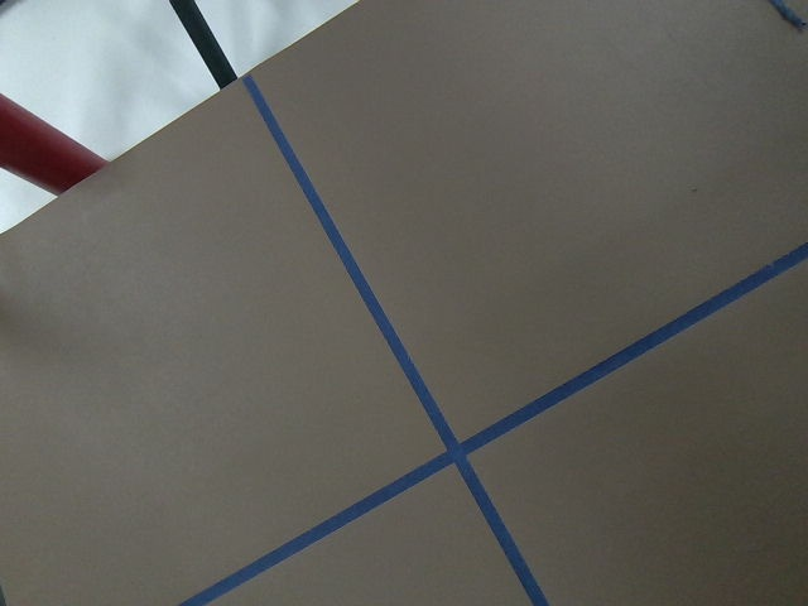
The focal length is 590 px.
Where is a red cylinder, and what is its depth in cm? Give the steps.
Location: (38, 152)
Opposite edges: (22, 177), (53, 127)
Span in the image = sqrt((53 - 22)^2 + (177 - 127)^2) = 59 px
Physical span: about 5.9 cm
Distance from the camera = focal length * physical span / span in the image = 590 * 5.9 / 59 = 59.0 cm
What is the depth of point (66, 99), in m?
0.72
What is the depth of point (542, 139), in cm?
48.2
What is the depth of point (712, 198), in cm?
44.4
